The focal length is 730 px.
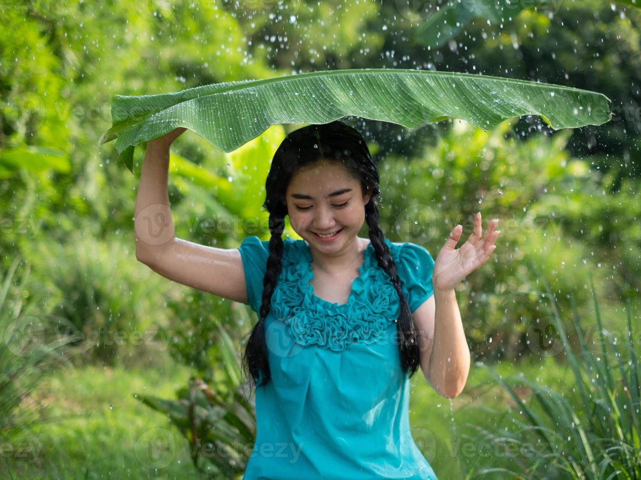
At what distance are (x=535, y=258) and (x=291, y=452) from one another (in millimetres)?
5620

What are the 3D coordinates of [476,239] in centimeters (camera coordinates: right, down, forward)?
(43, 0, 203)

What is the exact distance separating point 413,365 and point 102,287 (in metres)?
5.61

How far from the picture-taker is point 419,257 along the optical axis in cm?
239

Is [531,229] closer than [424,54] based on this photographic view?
Yes

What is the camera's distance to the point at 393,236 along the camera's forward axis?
7.71 metres

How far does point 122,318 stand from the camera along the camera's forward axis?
24.3 feet

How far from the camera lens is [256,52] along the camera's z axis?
546 inches

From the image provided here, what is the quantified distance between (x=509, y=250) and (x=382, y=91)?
543 centimetres

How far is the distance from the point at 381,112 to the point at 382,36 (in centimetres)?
1230

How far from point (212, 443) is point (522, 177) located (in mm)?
4500

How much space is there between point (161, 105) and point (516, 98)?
971mm

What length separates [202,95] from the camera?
1920mm

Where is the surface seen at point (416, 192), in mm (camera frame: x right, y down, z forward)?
(1023, -504, 7766)

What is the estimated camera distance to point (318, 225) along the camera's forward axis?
2160 millimetres

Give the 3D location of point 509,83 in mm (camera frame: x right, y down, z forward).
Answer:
(546, -453, 2110)

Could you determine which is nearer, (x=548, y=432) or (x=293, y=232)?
(x=548, y=432)

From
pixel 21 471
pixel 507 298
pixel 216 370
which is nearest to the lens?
pixel 21 471

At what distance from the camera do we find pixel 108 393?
20.1ft

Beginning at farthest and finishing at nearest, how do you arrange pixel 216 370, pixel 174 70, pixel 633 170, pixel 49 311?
1. pixel 174 70
2. pixel 633 170
3. pixel 49 311
4. pixel 216 370

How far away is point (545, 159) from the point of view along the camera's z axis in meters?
7.37

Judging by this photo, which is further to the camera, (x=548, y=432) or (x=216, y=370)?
(x=216, y=370)

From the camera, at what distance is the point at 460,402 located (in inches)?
231
